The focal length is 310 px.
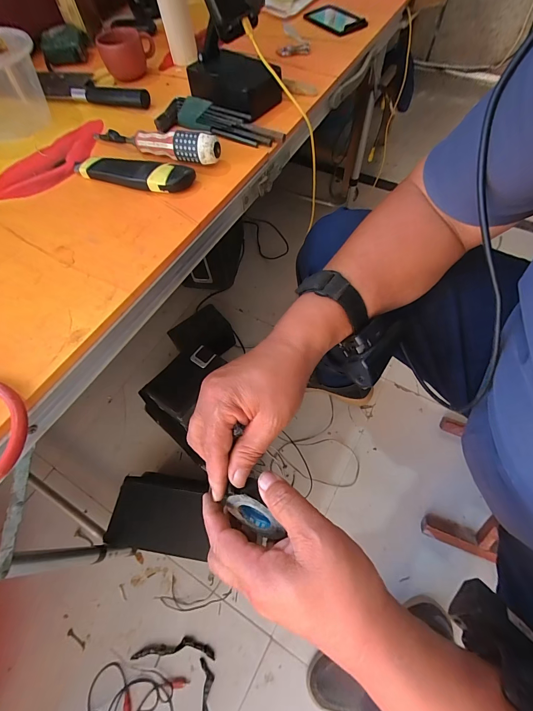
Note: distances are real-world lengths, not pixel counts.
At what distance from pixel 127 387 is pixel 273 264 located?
0.583 metres

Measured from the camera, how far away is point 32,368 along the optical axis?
25.4 centimetres

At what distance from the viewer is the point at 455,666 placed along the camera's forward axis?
0.563 feet

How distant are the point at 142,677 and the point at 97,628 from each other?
0.120 metres

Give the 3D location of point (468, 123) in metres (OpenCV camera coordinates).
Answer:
(0.151, -0.173, 0.230)

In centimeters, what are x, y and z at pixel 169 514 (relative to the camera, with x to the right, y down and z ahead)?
(-17.4, 28.4, 55.2)

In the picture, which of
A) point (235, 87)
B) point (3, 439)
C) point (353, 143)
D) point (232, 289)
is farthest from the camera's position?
point (232, 289)

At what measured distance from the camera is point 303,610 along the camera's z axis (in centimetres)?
18.6

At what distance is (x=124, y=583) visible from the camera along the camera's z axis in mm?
621

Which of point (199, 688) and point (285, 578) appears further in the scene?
point (199, 688)

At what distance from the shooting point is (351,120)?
28.30 inches

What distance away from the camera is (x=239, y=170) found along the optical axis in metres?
0.376

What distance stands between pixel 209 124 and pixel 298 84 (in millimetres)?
155

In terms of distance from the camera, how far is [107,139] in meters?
0.406

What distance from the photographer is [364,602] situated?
183 mm

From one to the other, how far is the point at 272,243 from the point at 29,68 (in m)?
0.697

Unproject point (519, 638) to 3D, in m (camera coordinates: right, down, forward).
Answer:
(0.170, 0.190, 0.208)

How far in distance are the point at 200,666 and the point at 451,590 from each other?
19.26 inches

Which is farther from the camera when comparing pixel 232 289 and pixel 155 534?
pixel 232 289

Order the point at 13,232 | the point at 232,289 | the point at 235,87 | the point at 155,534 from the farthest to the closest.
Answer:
the point at 232,289
the point at 155,534
the point at 235,87
the point at 13,232

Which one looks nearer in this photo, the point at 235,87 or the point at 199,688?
the point at 235,87

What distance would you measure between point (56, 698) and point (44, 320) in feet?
2.311

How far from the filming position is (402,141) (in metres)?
1.255
